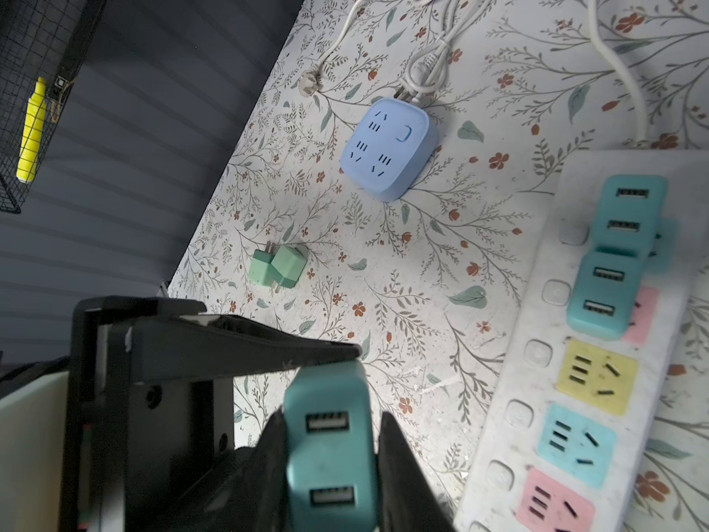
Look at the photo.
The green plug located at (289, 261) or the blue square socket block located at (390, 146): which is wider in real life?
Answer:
blue square socket block
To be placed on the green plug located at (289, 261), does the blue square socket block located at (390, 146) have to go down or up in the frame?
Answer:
down
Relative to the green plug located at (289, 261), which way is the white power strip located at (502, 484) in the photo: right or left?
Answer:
right
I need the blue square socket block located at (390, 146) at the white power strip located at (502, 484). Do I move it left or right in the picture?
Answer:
right
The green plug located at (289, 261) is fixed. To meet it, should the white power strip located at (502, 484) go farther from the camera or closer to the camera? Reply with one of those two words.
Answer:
farther
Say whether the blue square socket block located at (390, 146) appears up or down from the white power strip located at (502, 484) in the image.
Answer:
up
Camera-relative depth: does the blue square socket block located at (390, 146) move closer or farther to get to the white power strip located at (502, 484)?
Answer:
closer
